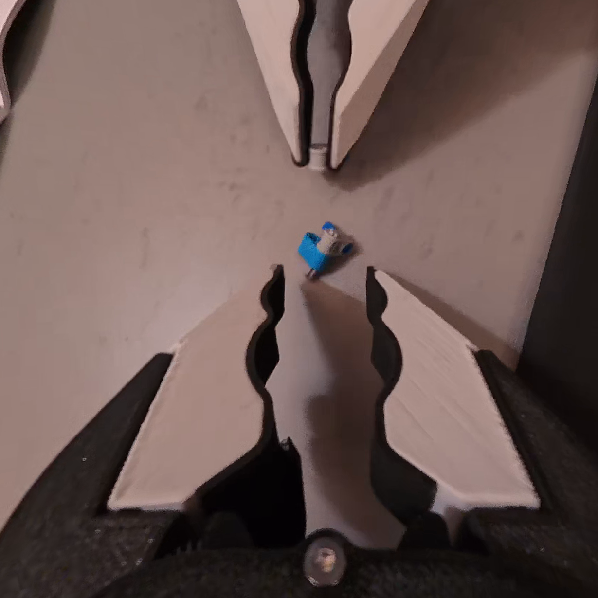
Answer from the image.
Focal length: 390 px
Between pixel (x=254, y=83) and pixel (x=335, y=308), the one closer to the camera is pixel (x=335, y=308).
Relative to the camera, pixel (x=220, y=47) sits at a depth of 20.3 centimetres.
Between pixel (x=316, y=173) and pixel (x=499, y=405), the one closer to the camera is pixel (x=499, y=405).
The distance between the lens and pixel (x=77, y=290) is 19.8 centimetres.
